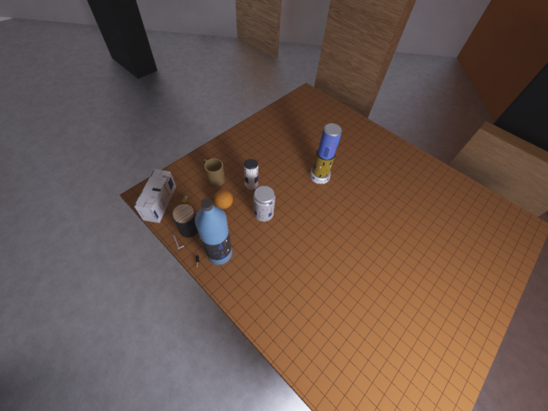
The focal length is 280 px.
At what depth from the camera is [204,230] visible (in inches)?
29.96

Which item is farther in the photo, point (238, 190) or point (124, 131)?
point (124, 131)

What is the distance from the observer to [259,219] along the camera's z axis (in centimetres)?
104.8

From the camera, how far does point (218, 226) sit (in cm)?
76.6

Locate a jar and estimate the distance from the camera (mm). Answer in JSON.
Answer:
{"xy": [264, 203], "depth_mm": 960}

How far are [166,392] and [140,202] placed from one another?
111.3cm

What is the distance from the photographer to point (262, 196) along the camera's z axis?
3.162 ft

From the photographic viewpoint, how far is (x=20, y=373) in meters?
1.472

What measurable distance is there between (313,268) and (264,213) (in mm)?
258

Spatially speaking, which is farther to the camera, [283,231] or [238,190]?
[238,190]

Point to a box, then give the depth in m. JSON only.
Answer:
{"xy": [155, 196], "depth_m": 0.984}

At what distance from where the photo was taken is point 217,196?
1.038 meters

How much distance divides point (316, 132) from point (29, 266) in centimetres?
198.2

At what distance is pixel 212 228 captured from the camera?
759 millimetres

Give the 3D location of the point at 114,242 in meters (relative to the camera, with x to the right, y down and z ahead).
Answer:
(-1.099, 0.257, 1.912)

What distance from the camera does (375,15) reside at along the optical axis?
151.3 centimetres

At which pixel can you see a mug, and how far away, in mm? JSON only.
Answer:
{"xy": [215, 176], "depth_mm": 1088}

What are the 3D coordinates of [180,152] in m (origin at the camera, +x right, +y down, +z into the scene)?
(-0.810, -0.460, 2.410)

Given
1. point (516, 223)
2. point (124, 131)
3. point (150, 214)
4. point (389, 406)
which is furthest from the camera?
point (124, 131)

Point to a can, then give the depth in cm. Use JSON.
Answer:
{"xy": [329, 140], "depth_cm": 98.1}

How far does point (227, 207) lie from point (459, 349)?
886mm
